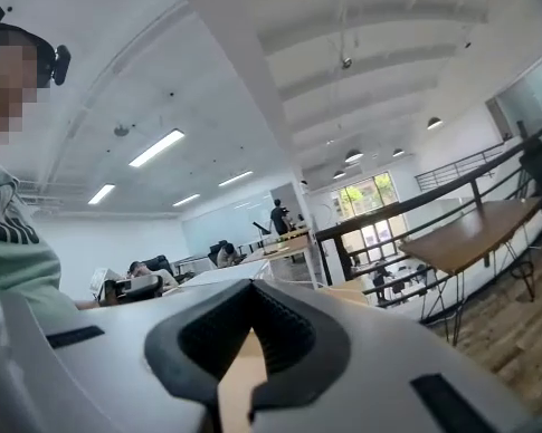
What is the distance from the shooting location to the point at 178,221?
6.343 m

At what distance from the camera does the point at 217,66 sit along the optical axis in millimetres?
1940

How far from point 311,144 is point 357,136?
175.0cm

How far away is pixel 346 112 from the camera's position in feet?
13.866

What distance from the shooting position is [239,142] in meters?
4.431

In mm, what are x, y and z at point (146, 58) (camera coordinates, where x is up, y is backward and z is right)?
(2114, -1352, -1635)

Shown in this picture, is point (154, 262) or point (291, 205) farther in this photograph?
point (291, 205)

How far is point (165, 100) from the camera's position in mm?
2208

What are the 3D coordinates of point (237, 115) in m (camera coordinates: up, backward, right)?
(2.232, -3.303, -0.714)

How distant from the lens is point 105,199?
383.4 cm

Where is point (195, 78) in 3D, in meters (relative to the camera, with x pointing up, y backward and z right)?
(2.190, -2.024, -1.177)

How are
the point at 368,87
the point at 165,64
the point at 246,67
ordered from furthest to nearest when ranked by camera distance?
the point at 368,87
the point at 165,64
the point at 246,67

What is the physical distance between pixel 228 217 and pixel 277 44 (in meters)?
5.374

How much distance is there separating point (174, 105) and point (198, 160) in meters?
2.234

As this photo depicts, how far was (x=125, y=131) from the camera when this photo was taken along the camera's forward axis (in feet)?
5.136

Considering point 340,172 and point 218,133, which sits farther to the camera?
point 340,172

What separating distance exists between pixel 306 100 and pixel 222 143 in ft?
7.906

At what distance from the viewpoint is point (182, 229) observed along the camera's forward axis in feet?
20.946

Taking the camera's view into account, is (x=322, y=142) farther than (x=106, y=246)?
Yes

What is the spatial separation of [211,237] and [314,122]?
17.283 ft

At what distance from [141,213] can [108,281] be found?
6124 millimetres

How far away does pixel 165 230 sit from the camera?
574.8 centimetres

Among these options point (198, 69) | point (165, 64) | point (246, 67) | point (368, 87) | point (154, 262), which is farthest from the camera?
point (368, 87)
